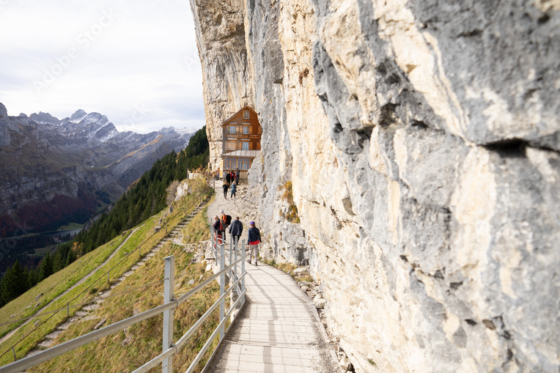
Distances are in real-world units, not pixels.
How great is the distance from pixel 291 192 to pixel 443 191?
1197 centimetres

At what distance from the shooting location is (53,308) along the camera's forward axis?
2243 centimetres

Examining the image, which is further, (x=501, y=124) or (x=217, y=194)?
(x=217, y=194)

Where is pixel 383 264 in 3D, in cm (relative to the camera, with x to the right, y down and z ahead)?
(136, 102, 435)

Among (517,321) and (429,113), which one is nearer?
(517,321)

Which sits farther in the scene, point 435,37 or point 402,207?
point 402,207

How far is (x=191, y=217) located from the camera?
1110 inches

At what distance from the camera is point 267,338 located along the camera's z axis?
628cm

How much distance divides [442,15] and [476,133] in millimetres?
923

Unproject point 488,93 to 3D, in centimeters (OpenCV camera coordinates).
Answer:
(147, -66, 231)

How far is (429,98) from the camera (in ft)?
9.23

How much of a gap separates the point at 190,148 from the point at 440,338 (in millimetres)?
59886

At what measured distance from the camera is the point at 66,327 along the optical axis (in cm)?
1716

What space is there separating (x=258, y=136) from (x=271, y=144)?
19.3 m

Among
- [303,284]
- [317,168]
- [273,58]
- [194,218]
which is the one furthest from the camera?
[194,218]

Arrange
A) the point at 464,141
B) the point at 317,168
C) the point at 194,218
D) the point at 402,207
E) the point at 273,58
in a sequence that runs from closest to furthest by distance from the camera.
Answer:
the point at 464,141, the point at 402,207, the point at 317,168, the point at 273,58, the point at 194,218

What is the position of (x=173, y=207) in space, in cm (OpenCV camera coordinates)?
(-1150, 223, 3403)

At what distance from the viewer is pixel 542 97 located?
207 centimetres

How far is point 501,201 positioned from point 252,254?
14.0 m

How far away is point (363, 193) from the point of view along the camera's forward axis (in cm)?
433

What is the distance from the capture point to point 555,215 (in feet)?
6.89

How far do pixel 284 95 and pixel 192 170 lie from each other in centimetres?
3542

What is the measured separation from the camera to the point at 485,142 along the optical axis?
2.39m
